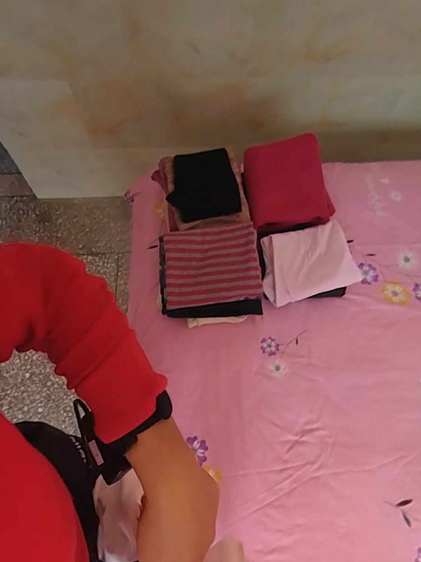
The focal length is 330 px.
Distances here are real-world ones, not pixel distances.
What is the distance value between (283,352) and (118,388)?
0.549m

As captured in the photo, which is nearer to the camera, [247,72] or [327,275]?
[327,275]

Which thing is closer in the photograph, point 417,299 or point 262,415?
point 262,415

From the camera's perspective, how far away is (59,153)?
1.240m

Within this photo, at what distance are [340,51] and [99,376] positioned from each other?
3.718 ft

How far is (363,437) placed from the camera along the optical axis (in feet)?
2.327

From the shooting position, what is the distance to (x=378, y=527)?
646 mm

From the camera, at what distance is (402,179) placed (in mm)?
956

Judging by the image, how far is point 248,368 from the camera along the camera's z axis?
757mm

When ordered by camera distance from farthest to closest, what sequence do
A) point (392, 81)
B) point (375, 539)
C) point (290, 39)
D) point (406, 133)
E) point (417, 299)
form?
point (406, 133) → point (392, 81) → point (290, 39) → point (417, 299) → point (375, 539)

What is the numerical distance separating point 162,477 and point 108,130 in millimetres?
1175

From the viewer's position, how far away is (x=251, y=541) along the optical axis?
0.632 m

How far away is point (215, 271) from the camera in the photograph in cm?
70.9

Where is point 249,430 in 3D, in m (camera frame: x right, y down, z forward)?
(0.083, 0.318, 0.709)

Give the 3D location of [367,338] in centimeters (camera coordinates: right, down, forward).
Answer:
(37.0, 13.5, 78.5)

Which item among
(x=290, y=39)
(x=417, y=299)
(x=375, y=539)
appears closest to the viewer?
(x=375, y=539)

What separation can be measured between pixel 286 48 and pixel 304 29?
0.204 ft

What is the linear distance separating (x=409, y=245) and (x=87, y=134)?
3.627 ft

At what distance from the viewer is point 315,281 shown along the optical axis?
0.783m

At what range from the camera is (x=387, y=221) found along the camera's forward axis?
0.917m

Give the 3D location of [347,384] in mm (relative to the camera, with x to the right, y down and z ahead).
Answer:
(309, 232, 749)

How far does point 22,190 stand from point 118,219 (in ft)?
1.462

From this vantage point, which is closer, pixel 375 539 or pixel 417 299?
pixel 375 539
